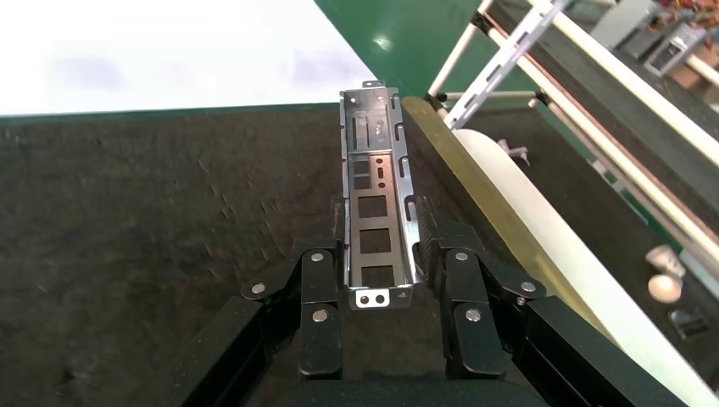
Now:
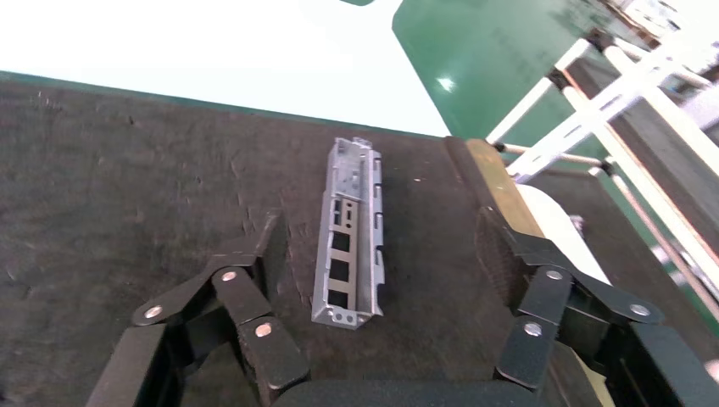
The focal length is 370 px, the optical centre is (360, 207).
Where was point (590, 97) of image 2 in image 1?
[509, 34]
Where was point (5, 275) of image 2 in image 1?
[37, 289]
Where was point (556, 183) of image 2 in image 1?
[499, 120]
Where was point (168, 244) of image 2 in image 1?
[163, 239]
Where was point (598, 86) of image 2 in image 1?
[515, 23]
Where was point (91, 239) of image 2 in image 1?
[99, 247]
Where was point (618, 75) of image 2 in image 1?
[530, 7]
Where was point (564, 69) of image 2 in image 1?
[484, 12]
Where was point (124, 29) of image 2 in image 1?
[56, 54]
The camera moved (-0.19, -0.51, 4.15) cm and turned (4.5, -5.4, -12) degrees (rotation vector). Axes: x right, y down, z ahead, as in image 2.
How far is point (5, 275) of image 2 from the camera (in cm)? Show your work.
In image 1: (37, 289)
Lens distortion: small
Without the rotation = (37, 289) rotated by (-4.5, 5.4, 12) degrees = (78, 251)
Shift in x = 78 - 5 = 73 px
Pixels from centre = 78 - 360 = -282 px
Depth = (focal length * move right - pixels from centre * move ahead) / shift = (370 * (-0.19) - (-282) * 4.15) / 73 = (-70.3 - (-1170.3)) / 73 = 1100 / 73 = 15.1 cm
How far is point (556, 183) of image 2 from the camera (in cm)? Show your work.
In image 1: (499, 120)
Lens distortion: small
Without the rotation = (499, 120) rotated by (-4.5, 5.4, 12) degrees = (551, 182)
Shift in x = 551 - 556 = -5 px, too small to triangulate
Estimated depth ≈ 130.0 cm
